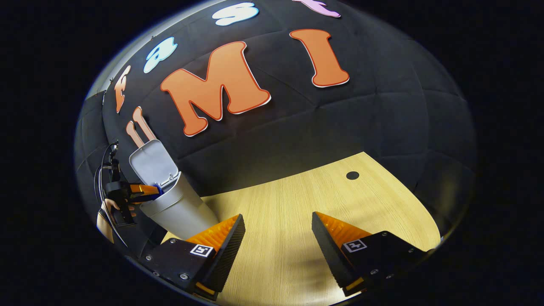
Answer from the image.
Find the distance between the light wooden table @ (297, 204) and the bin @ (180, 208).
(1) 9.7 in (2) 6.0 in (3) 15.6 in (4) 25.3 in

3

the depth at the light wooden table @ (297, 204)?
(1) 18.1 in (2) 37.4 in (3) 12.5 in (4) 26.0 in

1

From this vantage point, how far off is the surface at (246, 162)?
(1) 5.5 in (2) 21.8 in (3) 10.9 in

2

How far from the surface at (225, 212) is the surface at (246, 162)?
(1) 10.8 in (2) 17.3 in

1

